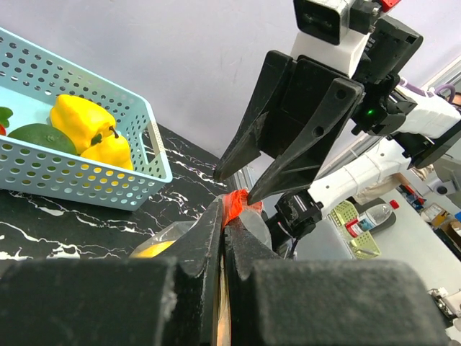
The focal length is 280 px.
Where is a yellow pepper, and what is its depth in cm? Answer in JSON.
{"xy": [85, 122], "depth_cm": 39.0}
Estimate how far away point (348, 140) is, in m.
0.797
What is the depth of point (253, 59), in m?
0.655
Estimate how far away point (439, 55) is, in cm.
70.3
